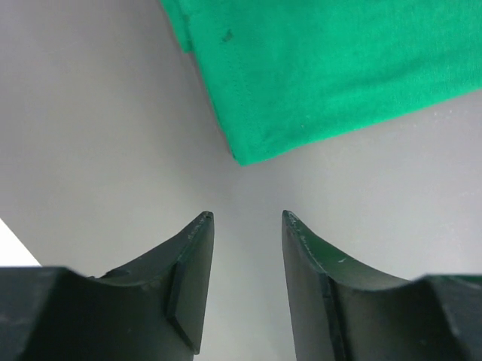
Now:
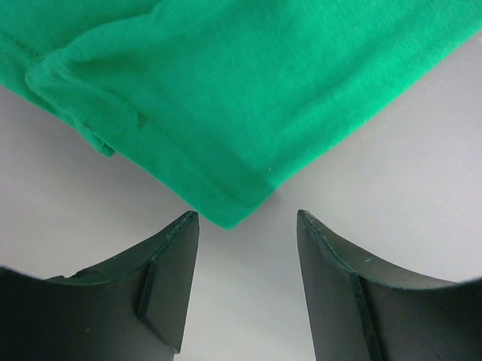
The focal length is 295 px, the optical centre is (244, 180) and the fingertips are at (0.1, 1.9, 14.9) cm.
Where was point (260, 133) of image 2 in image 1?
[308, 93]
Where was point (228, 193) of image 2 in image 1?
[261, 133]
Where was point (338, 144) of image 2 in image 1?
[361, 129]
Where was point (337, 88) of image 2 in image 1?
[381, 83]
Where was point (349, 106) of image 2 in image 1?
[383, 101]
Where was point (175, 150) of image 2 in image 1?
[238, 75]
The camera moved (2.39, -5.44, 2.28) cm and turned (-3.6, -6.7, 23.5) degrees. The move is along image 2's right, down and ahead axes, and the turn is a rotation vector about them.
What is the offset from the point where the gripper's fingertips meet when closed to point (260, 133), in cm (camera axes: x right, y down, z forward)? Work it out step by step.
Match in image 1: (308, 93)
Lens distortion: small
Without the rotation = (308, 93) rotated by (3.6, 6.7, -23.5) degrees = (300, 44)
Shift in y = 44 − 133 = -89 px
Pixels from centre = 44 − 180 = -136 px
Depth = (focal length × move down − pixels from centre × move ahead) ÷ shift = (295 × (-5.44) − (-136) × 2.28) ÷ (-89) = (-1604.8 − (-310.08)) ÷ (-89) = -1294.72 ÷ (-89) = 14.5 cm
Right of the camera = (x − centre x) × depth ÷ focal length = (260 − 244) × 14.5 ÷ 295 = 0.8 cm
Down from the camera = (y − centre y) × depth ÷ focal length = (133 − 180) × 14.5 ÷ 295 = -2.3 cm
Offset = (right, down, depth) − fingertips = (0.8, -2.3, 14.5) − (0.1, 1.9, 14.9) = (0.7, -4.2, -0.4) cm
Is that point where the fingertips would close? no
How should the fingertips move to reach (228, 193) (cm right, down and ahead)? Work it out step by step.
Match in image 1: (261, 133)
Lens distortion: small
Without the rotation = (261, 133) rotated by (3.6, 6.7, -23.5) degrees = (271, 104)
Shift in y = 104 − 193 = -89 px
Pixels from centre = 104 − 180 = -76 px
Depth = (focal length × move down − pixels from centre × move ahead) ÷ shift = (295 × (-5.44) − (-76) × 2.28) ÷ (-89) = (-1604.8 − (-173.28)) ÷ (-89) = -1431.52 ÷ (-89) = 16.1 cm
Right of the camera = (x − centre x) × depth ÷ focal length = (228 − 244) × 16.1 ÷ 295 = -0.9 cm
Down from the camera = (y − centre y) × depth ÷ focal length = (193 − 180) × 16.1 ÷ 295 = 0.7 cm
Offset = (right, down, depth) − fingertips = (-0.9, 0.7, 16.1) − (0.1, 1.9, 14.9) = (-1.0, -1.2, 1.2) cm
Is that point where the fingertips would close? no
